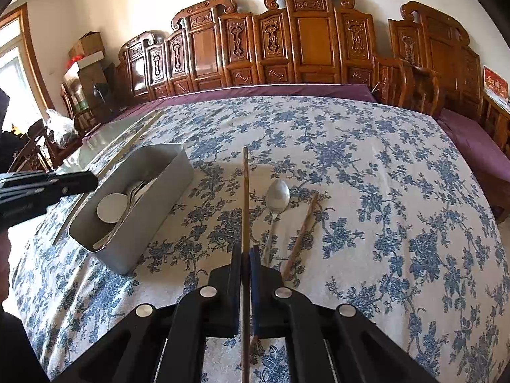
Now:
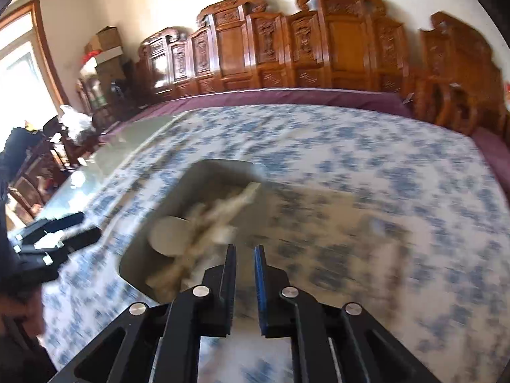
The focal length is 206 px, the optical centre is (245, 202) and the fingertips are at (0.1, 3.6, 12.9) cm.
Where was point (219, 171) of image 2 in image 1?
[156, 155]
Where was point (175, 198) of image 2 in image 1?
[120, 178]
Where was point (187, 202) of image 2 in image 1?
[132, 182]
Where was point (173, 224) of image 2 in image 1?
[116, 198]
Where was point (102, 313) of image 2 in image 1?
[61, 276]
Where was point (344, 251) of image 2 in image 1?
[249, 214]
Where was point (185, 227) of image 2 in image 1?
[125, 201]
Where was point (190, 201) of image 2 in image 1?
[134, 181]
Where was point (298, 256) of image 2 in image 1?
[205, 219]
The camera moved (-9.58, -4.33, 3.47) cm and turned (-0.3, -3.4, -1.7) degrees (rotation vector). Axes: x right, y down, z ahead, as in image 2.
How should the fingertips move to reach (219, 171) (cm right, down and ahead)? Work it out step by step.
In image 1: (156, 155)
Lens distortion: too large to triangulate
Depth by eye ≈ 31.2 cm
Right of the camera = (x - centre x) * depth / focal length = (219 - 245) * 31.2 / 206 = -3.9 cm
Down from the camera = (y - centre y) * depth / focal length = (171 - 202) * 31.2 / 206 = -4.7 cm
Offset = (right, down, depth) - fingertips = (-3.9, -4.7, 31.2) - (0.1, 3.6, 12.9) = (-4.0, -8.3, 18.3) cm
Between the fingers? no
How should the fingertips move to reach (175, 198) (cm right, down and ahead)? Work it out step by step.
In image 1: (120, 178)
Lens distortion: too large to triangulate
Depth by eye ≈ 28.4 cm
Right of the camera ≈ -9.9 cm
Down from the camera ≈ -0.5 cm
Offset = (right, down, depth) - fingertips = (-9.9, -0.5, 28.4) - (0.1, 3.6, 12.9) = (-10.0, -4.1, 15.5) cm
Between the fingers? no
